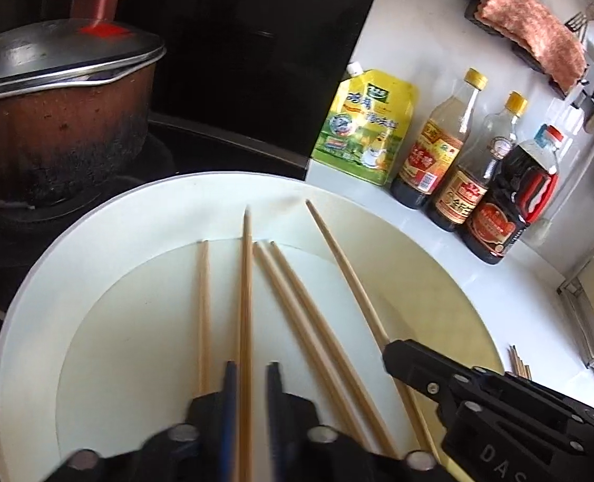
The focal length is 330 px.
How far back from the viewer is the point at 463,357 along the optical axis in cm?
21.0

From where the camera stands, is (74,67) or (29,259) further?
(29,259)

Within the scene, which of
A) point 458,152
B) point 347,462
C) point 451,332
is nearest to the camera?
point 347,462

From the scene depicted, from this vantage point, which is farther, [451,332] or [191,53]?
[191,53]

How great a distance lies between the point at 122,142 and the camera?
19.7 centimetres

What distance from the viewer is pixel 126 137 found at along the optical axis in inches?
7.87

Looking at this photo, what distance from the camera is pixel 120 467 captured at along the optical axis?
0.057 metres

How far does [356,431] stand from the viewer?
0.542ft

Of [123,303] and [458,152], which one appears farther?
[458,152]

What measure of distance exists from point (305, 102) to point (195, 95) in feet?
0.509

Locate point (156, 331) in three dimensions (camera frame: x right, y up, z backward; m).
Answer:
(-0.083, -0.052, -0.172)

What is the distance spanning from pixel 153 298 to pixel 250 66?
34.1cm

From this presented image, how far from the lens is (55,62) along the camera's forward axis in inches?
4.70

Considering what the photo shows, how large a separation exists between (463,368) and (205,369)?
0.135 meters

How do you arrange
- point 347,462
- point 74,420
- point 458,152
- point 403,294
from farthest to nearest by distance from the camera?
point 458,152, point 403,294, point 74,420, point 347,462

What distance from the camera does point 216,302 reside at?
0.665 ft

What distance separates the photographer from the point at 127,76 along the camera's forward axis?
0.533 feet

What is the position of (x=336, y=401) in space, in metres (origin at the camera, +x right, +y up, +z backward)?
(0.026, -0.097, -0.180)

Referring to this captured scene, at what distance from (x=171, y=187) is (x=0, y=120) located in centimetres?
12.0

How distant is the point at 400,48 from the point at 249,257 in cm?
41.2

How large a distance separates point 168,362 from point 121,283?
0.065m

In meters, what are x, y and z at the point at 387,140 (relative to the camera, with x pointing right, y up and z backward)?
(0.144, 0.159, -0.477)

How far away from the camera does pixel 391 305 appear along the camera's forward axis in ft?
0.870
